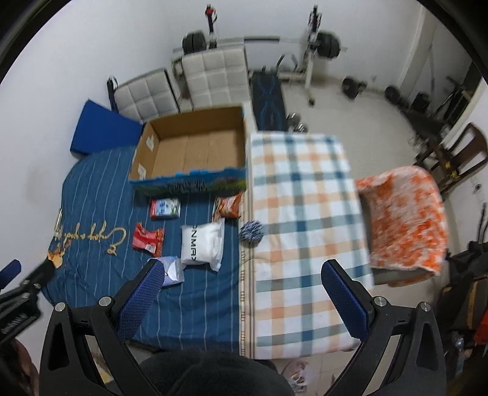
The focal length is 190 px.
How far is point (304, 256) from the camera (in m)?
0.451
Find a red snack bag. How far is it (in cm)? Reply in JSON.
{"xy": [148, 238], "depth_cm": 47.2}
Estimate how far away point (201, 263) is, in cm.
44.2
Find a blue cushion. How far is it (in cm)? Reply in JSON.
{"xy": [102, 129], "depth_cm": 73.3}
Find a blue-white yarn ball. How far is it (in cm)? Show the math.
Location: (252, 231)
Endpoints: (242, 226), (260, 241)
Apparent size = √((260 - 242)² + (241 - 226)²) = 23 px
Real size ≈ 5.7 cm
Distance from the camera = focal length · real size / apparent size = 190 · 5.7 / 23 = 47.1 cm
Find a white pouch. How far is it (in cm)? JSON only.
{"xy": [201, 242], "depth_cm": 43.4}
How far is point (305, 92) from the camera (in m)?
1.802
